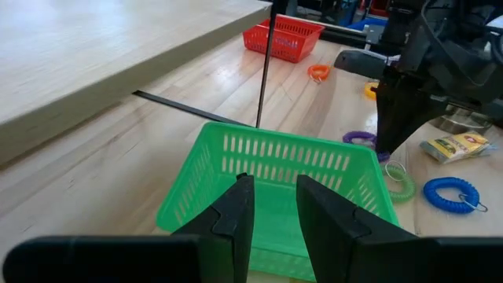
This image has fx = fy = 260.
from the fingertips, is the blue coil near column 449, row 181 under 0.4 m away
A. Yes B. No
A
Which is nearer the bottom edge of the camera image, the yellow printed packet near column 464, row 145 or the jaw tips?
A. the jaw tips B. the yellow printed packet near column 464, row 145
A
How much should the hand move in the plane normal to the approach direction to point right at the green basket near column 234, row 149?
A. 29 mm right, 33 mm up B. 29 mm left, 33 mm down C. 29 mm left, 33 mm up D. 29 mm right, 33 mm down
B
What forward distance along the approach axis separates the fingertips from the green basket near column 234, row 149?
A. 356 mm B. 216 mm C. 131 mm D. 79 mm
C
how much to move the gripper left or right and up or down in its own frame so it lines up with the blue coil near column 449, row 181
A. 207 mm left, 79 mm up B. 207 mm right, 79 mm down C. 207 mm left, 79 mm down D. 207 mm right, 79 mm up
B
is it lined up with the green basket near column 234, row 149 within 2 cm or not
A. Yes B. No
B
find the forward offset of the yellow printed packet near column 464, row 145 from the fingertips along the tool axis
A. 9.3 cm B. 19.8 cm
B
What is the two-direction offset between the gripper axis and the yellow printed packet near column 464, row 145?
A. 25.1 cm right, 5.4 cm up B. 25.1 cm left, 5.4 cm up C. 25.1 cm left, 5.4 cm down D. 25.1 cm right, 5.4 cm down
D
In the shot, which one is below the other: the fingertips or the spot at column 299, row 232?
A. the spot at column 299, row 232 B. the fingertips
A
